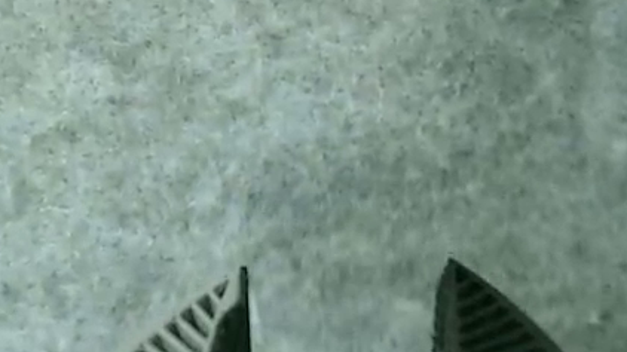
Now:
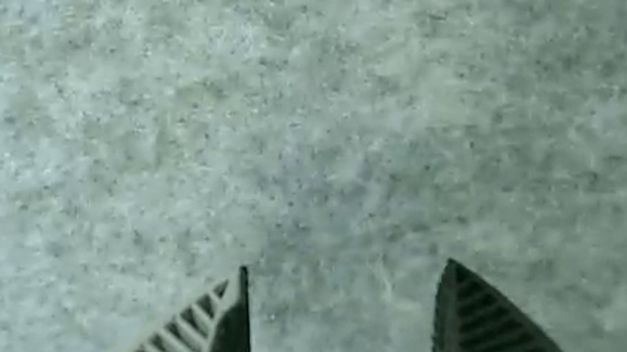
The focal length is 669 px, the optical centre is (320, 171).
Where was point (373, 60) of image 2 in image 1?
[221, 85]
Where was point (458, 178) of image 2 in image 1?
[315, 191]
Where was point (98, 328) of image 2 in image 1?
out of view
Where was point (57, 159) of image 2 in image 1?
out of view
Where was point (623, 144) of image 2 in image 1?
[469, 139]
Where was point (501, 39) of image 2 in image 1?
[342, 50]
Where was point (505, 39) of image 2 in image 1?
[347, 50]
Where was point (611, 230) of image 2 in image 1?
[466, 224]
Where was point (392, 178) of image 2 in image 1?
[251, 199]
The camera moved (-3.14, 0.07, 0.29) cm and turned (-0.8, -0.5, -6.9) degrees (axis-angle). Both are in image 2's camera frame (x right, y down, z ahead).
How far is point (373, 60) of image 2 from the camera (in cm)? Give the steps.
Same point in image 1: (221, 85)
Lens distortion: small
With the camera's turn undone = (221, 85) rotated by (0.8, 0.5, 6.9) degrees = (238, 65)
Disparity in x = 238 - 373 = -135 px
Pixels from centre = 238 - 320 = -82 px
Depth = (focal length * move right - pixels from centre * move ahead) / disparity = (669 * (-3.14) - (-82) * 0.29) / (-135) = (-2100.66 - (-23.78)) / (-135) = -2076.88 / (-135) = 15.4 cm
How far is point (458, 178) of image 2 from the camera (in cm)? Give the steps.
Same point in image 1: (315, 191)
Lens distortion: small
With the camera's turn undone = (315, 191) rotated by (0.8, 0.5, 6.9) degrees = (319, 181)
Disparity in x = 319 - 458 = -139 px
Pixels from centre = 319 - 320 = -1 px
Depth = (focal length * move right - pixels from centre * move ahead) / disparity = (669 * (-3.14) - (-1) * 0.29) / (-139) = (-2100.66 - (-0.29)) / (-139) = -2100.37 / (-139) = 15.1 cm
